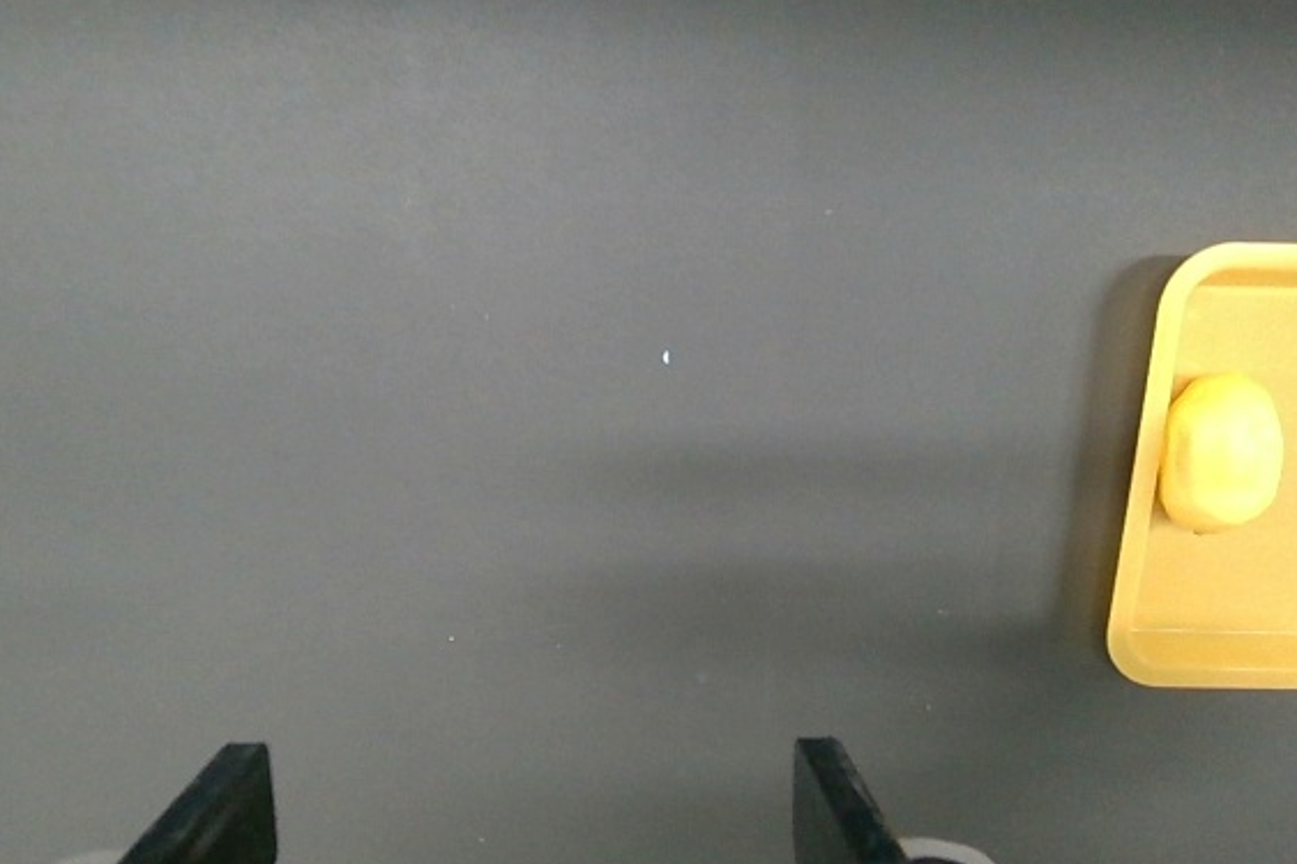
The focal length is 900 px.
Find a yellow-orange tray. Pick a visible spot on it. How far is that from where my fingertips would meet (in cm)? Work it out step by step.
Where the fingertips would meet: at (536, 799), depth: about 16.4 cm
Yellow-orange tray: at (1222, 607), depth: about 55.3 cm
Forward = object depth - fingertip depth = 55.3 - 16.4 = 38.9 cm
Right of the fingertips: about 40.4 cm
Down from the fingertips: about 2.9 cm
Distance = sqrt(forward^2 + right^2 + down^2) = sqrt(38.9^2 + 40.4^2 + 2.9^2) = 56.2 cm
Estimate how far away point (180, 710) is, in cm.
57.0
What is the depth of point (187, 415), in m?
0.527
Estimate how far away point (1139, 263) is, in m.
0.507
